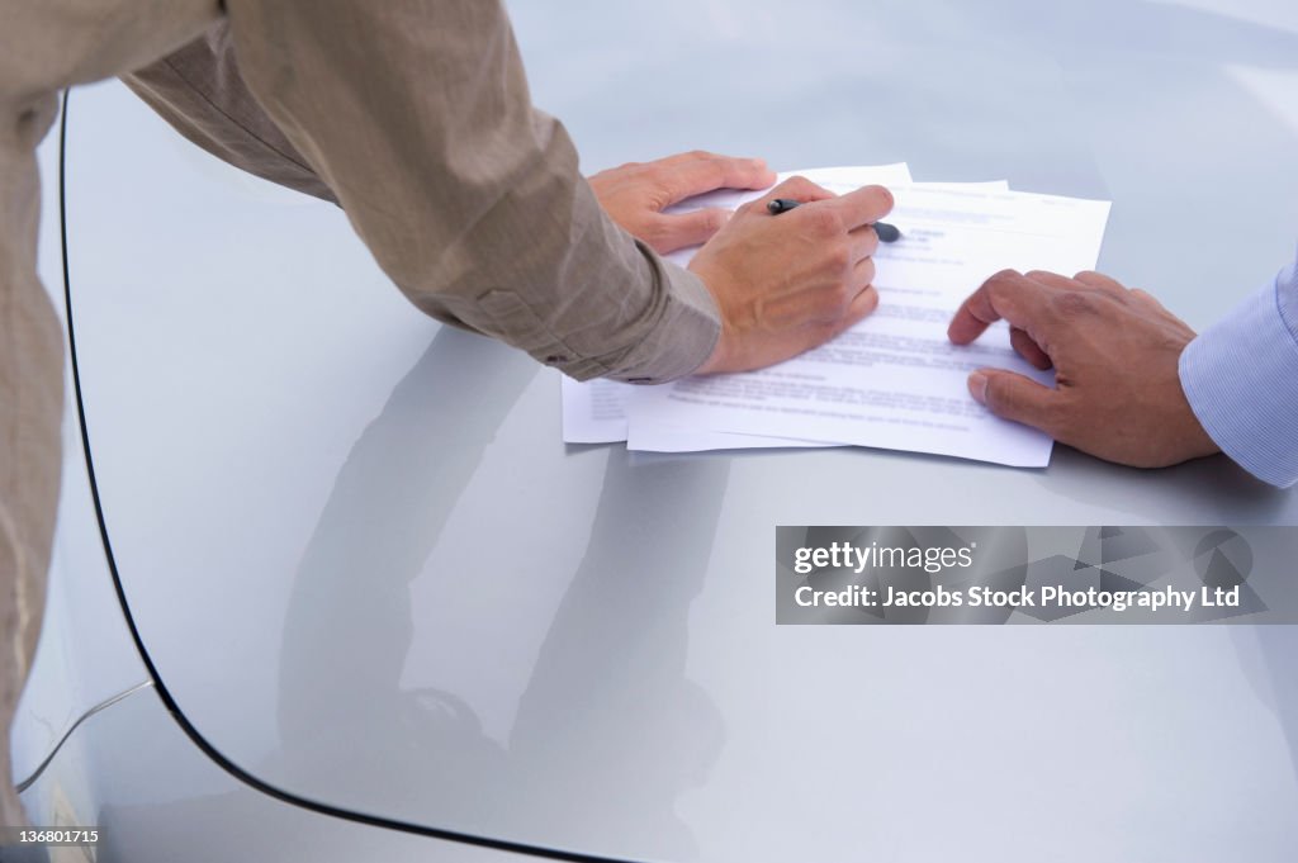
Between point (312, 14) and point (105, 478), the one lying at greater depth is point (105, 478).
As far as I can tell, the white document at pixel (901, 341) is 96 cm from the camera.
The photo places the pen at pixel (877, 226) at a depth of 100 cm.
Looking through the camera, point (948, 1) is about 115 cm away.
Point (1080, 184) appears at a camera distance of 103 cm.
